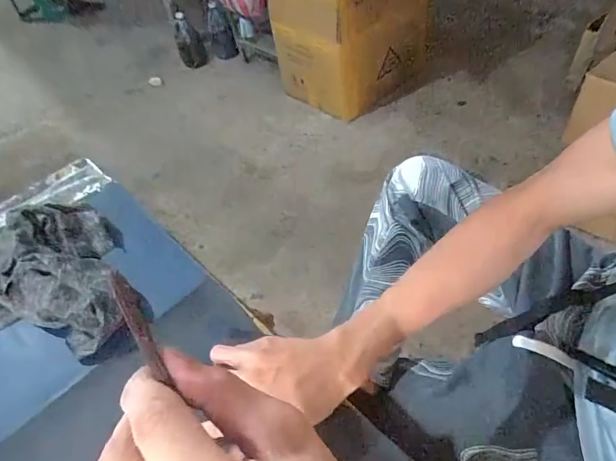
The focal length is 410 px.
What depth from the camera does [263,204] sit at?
68.97 inches

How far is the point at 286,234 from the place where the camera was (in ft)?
5.214

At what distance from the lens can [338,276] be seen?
1.476 m

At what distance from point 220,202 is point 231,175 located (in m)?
0.129

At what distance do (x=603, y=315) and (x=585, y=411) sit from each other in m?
0.103

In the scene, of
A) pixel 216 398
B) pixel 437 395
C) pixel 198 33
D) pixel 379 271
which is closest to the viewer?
pixel 216 398

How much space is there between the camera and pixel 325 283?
1469 millimetres

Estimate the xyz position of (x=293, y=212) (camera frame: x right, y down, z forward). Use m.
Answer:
(-0.049, -0.071, 1.616)

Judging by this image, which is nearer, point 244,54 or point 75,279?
point 75,279

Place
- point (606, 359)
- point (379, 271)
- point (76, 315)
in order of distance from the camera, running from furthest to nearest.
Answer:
point (379, 271)
point (76, 315)
point (606, 359)

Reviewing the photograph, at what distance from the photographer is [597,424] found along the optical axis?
369 millimetres

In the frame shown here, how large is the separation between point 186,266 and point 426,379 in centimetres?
36.0

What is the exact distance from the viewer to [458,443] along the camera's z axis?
1.541 feet

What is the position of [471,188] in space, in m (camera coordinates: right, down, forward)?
(0.255, -0.066, 0.613)

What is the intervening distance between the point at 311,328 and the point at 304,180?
0.669 m

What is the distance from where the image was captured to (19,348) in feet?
1.575

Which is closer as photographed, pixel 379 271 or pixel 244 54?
pixel 379 271

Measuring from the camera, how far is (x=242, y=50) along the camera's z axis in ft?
7.885

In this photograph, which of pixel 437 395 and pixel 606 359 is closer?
pixel 606 359

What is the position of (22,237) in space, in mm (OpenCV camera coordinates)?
(-356, 9, 548)

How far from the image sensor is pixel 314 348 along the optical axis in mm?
379

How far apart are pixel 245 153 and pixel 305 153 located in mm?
269
